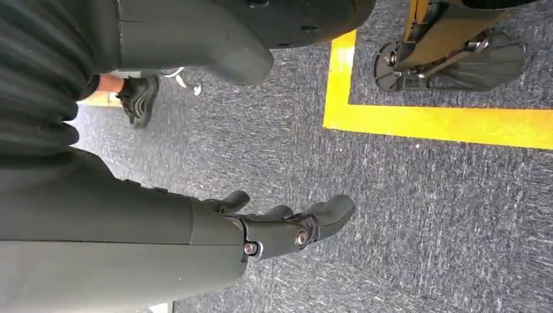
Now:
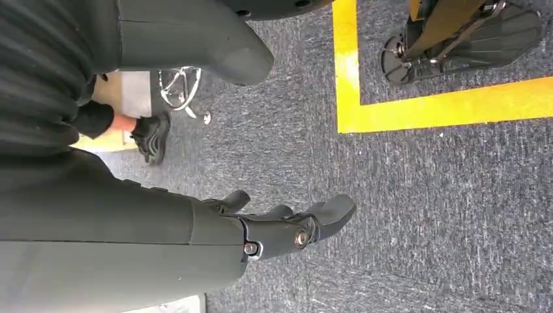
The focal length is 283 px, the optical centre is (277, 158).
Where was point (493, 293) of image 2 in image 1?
[435, 293]
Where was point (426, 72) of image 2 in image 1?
[414, 83]
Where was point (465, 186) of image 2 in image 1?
[430, 197]
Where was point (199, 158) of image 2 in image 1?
[184, 128]
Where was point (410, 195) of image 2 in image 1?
[380, 197]
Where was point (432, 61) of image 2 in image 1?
[420, 76]
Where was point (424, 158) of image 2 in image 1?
[398, 164]
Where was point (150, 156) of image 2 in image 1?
[136, 118]
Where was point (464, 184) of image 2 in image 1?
[429, 195]
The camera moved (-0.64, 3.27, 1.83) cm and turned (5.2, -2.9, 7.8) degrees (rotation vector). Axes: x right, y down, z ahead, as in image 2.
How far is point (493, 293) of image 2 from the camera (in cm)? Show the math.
Same point in image 1: (435, 293)
Lens distortion: small
With the camera's turn undone = (435, 293) rotated by (-5.2, 2.9, -7.8) degrees = (483, 305)
Disparity in y = 305 − 293 = 12 px
Pixels from centre = 305 − 158 = 147 px
Depth = (focal length × move down − pixels from centre × move ahead) ÷ disparity = (283 × 3.27 − 147 × 1.83) ÷ 12 = (925.41 − 269.01) ÷ 12 = 656.4 ÷ 12 = 54.7 cm
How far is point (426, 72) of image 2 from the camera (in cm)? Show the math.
Same point in image 1: (414, 83)
Lens distortion: small
With the camera's turn undone = (414, 83) rotated by (-5.2, 2.9, -7.8) degrees = (419, 90)
Disparity in y = 90 − 72 = 18 px
Pixels from centre = 90 − 158 = -68 px
Depth = (focal length × move down − pixels from centre × move ahead) ÷ disparity = (283 × 3.27 − (-68) × 1.83) ÷ 18 = (925.41 − (-124.44)) ÷ 18 = 1049.85 ÷ 18 = 58.3 cm
